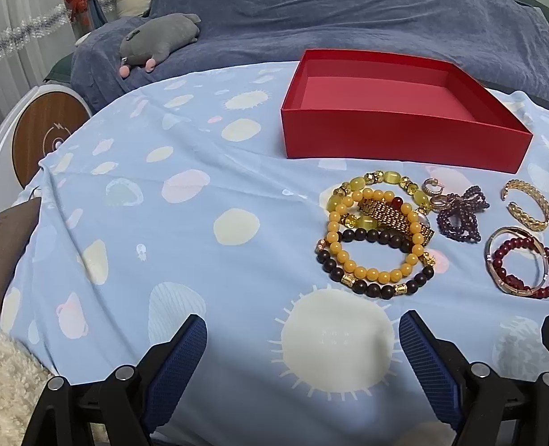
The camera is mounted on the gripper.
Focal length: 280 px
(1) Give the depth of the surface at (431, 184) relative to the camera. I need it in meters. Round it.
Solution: Approximately 0.20 meters.
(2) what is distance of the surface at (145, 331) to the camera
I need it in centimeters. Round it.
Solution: Roughly 15 centimeters from the viewpoint.
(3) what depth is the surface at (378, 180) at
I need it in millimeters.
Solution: It's 209 millimeters away.
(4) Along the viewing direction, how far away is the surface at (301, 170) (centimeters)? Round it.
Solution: Estimated at 23 centimeters.
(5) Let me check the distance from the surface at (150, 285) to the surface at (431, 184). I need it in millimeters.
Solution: That's roughly 229 millimeters.
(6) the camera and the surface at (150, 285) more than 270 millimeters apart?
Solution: no
